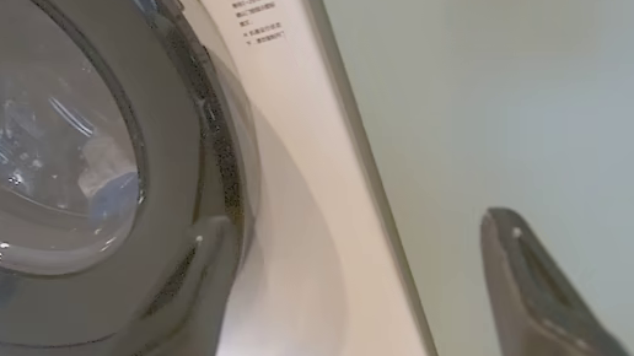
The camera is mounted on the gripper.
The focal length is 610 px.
Query: Please identify which of point (528, 74) and point (55, 89) is nearest the camera.
Result: Point (528, 74)
Query: Is point (356, 233) nearer than 100 cm to the camera or not?
Result: Yes
Query: What's the depth to point (122, 48)? (in centimetres)
Result: Around 39.9 cm
Query: Can you tell if point (353, 268) is more than 30 cm away from the camera?
Result: Yes
Query: How far into the scene is point (268, 237), counting from the camera? (in centimetres)
Result: Around 49.7 cm
Query: Using depth, how far is point (268, 237) from point (528, 74)? (in centimetres)
Result: Around 24.3 cm
